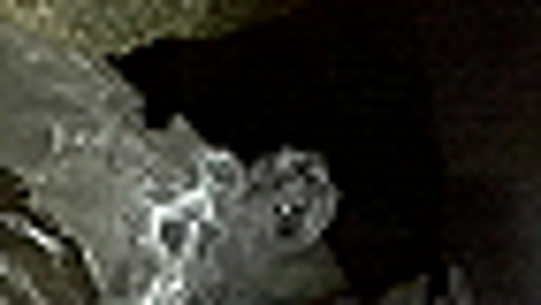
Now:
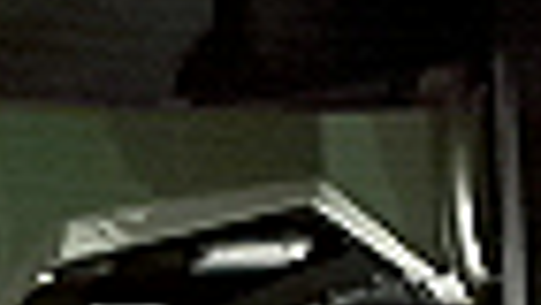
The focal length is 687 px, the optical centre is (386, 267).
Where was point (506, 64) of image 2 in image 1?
[459, 275]
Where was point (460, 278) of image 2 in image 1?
out of view
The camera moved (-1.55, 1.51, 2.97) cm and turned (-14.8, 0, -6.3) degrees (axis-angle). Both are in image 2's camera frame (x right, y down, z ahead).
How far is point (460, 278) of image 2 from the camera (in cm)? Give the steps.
Match in image 1: out of view, so can't triangulate
Depth by eye ≈ 34.7 cm
